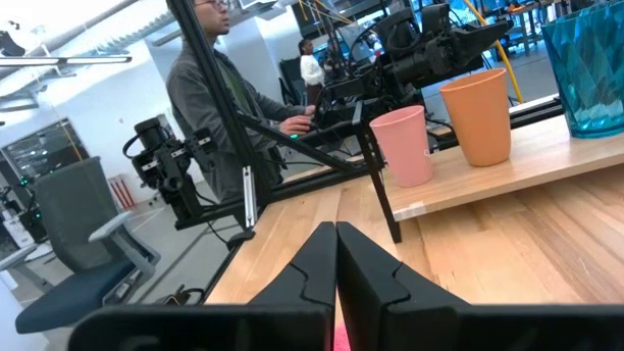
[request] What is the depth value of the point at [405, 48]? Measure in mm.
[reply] 631
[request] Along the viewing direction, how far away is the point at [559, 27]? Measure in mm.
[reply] 410
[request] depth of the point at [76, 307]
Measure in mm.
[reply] 1315
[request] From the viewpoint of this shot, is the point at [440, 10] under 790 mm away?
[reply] Yes.
